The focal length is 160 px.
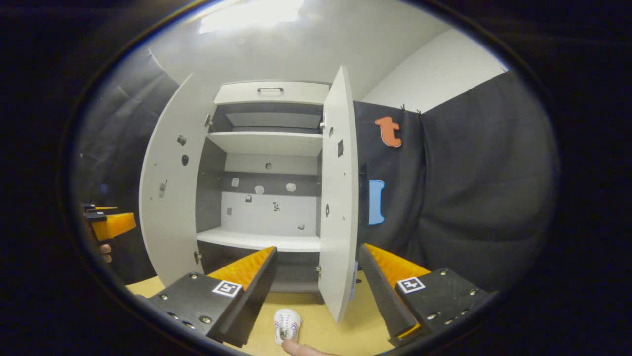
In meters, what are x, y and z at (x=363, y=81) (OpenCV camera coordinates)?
(0.725, -1.773, 1.938)

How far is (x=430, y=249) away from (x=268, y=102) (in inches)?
54.79

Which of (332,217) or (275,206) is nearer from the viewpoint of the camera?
(332,217)

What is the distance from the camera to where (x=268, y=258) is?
0.119 m

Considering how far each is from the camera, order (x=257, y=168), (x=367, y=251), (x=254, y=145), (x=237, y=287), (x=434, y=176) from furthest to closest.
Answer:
1. (x=434, y=176)
2. (x=257, y=168)
3. (x=254, y=145)
4. (x=367, y=251)
5. (x=237, y=287)

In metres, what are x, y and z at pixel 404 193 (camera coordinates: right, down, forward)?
(0.601, 0.090, 0.980)

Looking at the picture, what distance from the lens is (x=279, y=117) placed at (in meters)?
0.735

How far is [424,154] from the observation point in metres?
1.050

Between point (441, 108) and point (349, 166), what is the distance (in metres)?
1.288

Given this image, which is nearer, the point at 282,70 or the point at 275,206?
the point at 275,206

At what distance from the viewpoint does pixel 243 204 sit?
76.4 centimetres

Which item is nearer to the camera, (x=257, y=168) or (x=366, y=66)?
(x=257, y=168)

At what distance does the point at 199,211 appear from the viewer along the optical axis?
511mm

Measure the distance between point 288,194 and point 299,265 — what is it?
16.85 inches

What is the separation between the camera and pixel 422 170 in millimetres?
1036

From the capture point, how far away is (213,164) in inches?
24.93

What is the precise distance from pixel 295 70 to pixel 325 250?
223.5 cm

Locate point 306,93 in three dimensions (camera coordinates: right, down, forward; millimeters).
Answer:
(-48, -465, 632)

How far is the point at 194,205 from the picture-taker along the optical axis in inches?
18.29

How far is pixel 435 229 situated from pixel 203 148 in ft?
4.655

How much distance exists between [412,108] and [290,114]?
1.354 metres

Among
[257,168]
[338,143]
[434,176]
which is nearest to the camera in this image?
[338,143]

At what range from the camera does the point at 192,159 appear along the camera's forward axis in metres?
0.437
